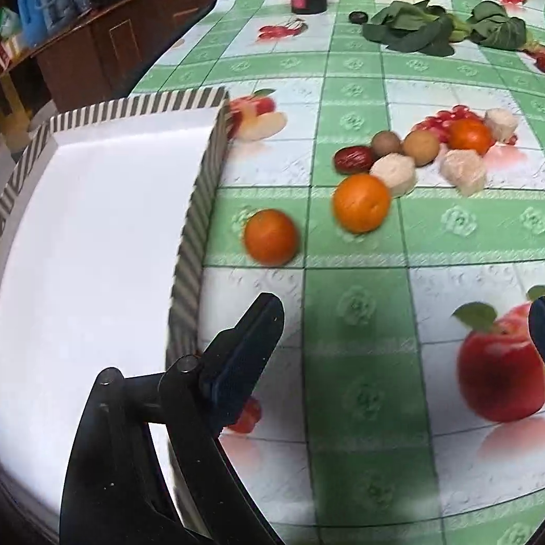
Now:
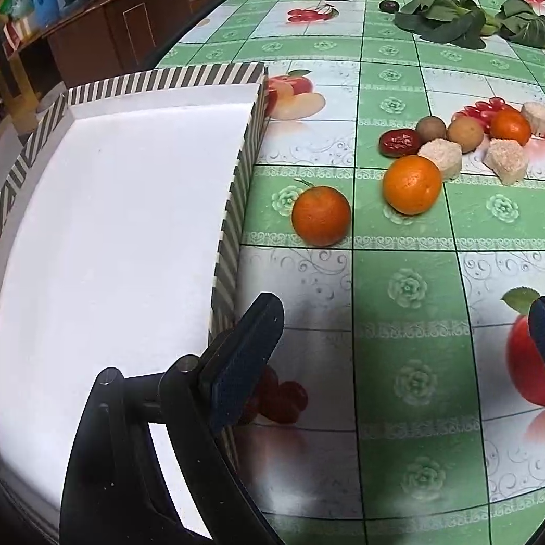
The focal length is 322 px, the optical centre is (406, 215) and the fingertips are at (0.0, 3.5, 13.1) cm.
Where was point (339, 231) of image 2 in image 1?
[289, 251]
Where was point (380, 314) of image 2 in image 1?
[329, 332]
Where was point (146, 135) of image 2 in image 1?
[119, 162]
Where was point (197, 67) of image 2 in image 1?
[164, 94]
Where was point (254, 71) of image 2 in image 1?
[217, 95]
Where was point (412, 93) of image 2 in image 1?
[373, 107]
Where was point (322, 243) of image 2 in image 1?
[274, 263]
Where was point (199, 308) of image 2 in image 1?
[157, 327]
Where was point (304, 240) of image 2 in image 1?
[258, 261]
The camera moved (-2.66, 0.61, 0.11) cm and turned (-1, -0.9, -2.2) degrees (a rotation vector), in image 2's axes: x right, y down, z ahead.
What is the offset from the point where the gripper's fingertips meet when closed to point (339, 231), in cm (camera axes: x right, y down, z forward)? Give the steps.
Same point in image 1: (289, 251)
Lens distortion: too large to triangulate
Depth ≈ 16.1 cm
Right of the camera = (x − centre x) × depth ÷ focal length = (339 − 406) × 16.1 ÷ 322 = -3.4 cm
Down from the camera = (y − centre y) × depth ÷ focal length = (231 − 215) × 16.1 ÷ 322 = 0.8 cm
Offset = (right, down, depth) − fingertips = (-3.4, 0.8, 16.1) − (0.0, 3.5, 13.1) = (-3.4, -2.7, 3.0) cm
Is that point where the fingertips would close? no
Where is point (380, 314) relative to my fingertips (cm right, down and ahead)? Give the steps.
Same point in image 1: (329, 332)
Lens distortion: too large to triangulate
Depth ≈ 15.4 cm
Right of the camera ≈ -1.3 cm
Down from the camera ≈ 4.9 cm
Offset = (right, down, depth) − fingertips = (-1.3, 4.9, 15.4) − (0.0, 3.5, 13.1) = (-1.3, 1.4, 2.3) cm
Is that point where the fingertips would close? no
